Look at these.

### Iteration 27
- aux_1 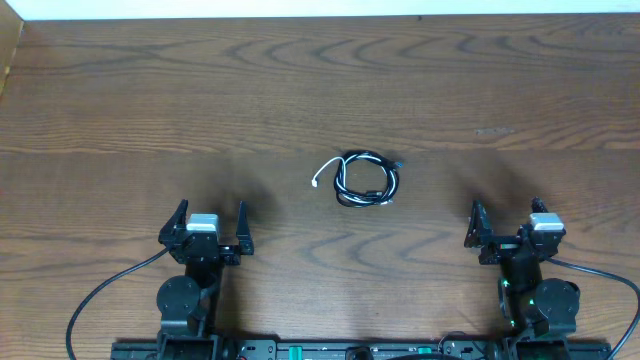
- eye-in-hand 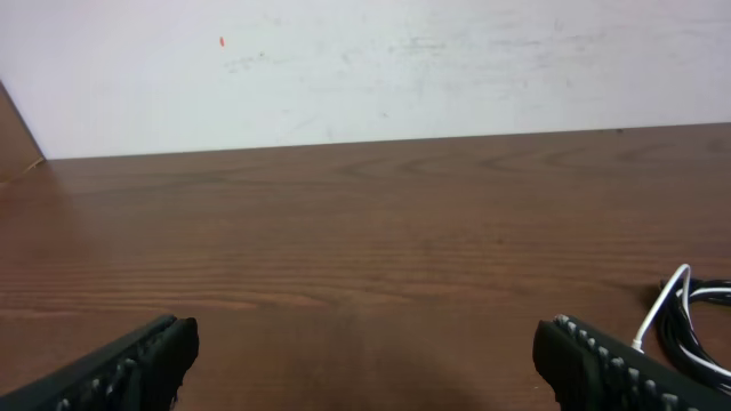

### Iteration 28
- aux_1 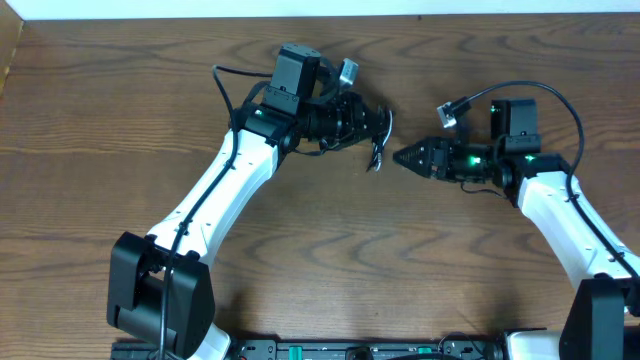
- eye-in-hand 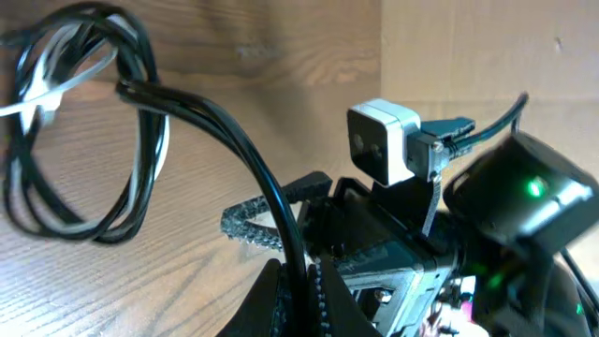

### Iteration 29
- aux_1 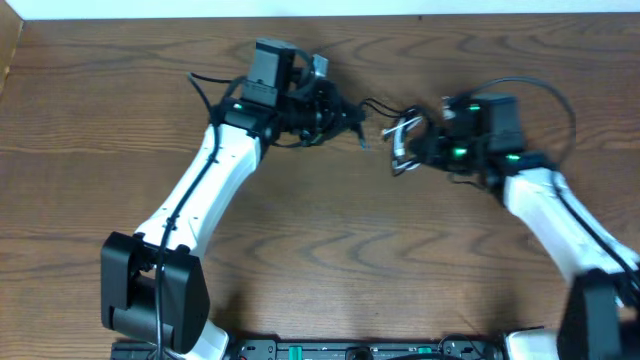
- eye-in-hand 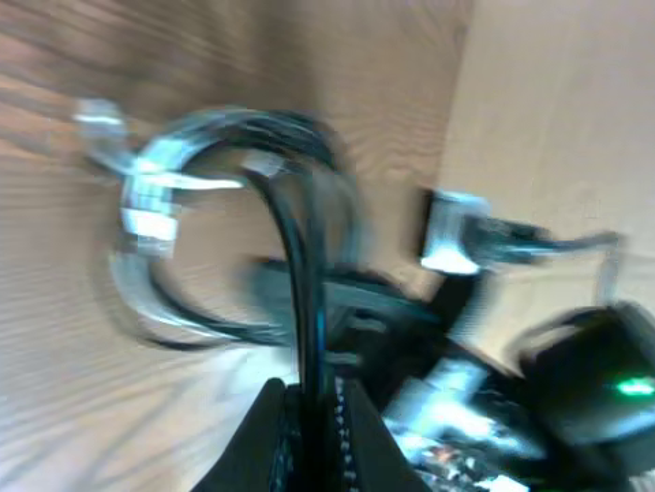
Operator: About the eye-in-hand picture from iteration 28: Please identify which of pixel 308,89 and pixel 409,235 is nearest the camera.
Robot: Pixel 409,235
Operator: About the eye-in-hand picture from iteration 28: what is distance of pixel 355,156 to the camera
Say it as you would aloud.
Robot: One hundred ninety-eight millimetres
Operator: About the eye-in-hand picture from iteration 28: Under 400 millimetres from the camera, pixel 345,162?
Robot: No
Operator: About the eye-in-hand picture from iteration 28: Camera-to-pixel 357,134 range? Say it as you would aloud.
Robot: One hundred eighty-eight millimetres
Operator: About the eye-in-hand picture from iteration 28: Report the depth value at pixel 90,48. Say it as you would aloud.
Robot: Two hundred nine millimetres
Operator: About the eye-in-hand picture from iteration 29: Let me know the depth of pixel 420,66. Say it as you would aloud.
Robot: Six hundred sixty-five millimetres
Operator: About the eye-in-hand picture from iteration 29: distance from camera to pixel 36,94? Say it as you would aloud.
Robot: Two hundred twenty-one millimetres
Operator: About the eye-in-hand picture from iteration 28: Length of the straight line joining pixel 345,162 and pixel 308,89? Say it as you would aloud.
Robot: Two hundred twenty millimetres
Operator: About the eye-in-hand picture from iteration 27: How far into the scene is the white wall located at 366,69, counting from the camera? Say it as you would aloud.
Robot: Five hundred fifty-six millimetres
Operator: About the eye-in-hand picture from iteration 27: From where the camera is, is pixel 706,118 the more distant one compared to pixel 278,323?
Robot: Yes
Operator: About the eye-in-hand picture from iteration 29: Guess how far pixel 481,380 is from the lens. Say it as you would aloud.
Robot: Two hundred twenty-nine millimetres
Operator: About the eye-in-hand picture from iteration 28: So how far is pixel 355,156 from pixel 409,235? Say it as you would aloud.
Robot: Fifty-eight millimetres
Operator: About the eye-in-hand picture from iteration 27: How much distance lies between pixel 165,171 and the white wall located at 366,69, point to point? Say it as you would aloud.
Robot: Three hundred forty-four millimetres
